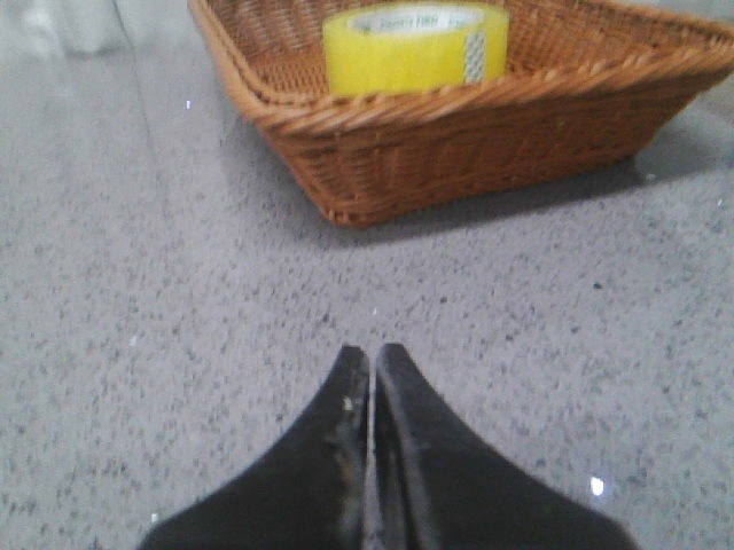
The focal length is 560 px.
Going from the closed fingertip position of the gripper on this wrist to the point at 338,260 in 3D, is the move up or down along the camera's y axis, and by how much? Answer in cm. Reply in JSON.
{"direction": "up", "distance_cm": 2.9}

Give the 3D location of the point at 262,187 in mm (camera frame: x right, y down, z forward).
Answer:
(-56, -35, 302)

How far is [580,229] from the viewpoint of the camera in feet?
0.82

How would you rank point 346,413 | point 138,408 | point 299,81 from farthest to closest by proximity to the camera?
point 299,81 > point 138,408 > point 346,413

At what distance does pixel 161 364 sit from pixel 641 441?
15.2cm

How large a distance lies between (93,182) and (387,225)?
17.5cm

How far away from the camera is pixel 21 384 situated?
7.55 inches

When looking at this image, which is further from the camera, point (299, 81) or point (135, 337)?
point (299, 81)

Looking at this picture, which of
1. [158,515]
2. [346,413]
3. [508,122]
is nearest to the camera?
[346,413]

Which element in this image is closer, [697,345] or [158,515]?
[158,515]

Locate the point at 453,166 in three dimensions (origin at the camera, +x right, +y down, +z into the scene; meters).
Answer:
(0.038, -0.038, 0.251)

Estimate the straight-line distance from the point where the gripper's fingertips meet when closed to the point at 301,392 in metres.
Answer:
0.07

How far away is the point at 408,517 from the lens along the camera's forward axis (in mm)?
57

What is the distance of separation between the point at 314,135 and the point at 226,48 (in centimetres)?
9.7

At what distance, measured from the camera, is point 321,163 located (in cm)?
22.5

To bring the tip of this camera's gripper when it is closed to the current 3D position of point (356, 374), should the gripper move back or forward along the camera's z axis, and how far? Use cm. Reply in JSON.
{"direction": "back", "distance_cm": 2.0}

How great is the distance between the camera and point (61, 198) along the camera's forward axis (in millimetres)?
305

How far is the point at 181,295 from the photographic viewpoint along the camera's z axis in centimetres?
22.7

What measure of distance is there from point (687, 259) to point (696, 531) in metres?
0.12

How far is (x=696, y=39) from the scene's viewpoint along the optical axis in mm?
278

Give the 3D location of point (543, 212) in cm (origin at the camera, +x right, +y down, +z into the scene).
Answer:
(8.2, -1.9, 26.5)

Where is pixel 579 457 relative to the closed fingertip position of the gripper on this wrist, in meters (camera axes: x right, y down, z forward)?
(0.058, 0.023, 0.039)

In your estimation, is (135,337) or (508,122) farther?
(508,122)

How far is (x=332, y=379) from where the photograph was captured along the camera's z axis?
0.10 metres

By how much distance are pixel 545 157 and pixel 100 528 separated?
22.6cm

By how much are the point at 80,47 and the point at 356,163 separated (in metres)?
0.48

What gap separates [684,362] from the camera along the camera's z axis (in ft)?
0.60
